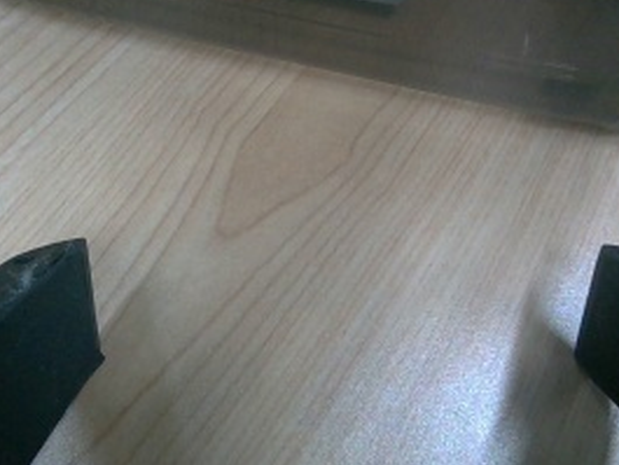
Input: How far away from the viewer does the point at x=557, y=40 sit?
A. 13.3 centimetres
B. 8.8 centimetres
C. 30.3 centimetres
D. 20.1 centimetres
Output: A
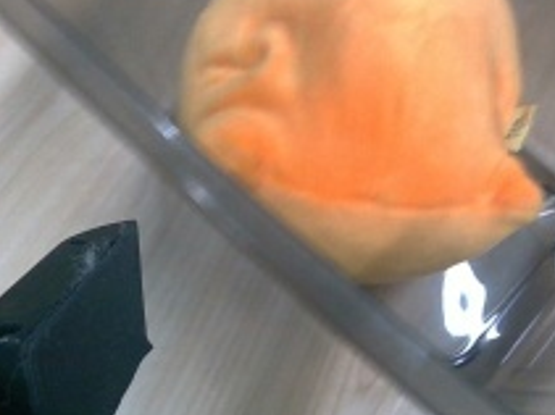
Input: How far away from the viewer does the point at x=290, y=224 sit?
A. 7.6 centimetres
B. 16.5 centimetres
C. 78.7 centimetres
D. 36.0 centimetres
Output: B
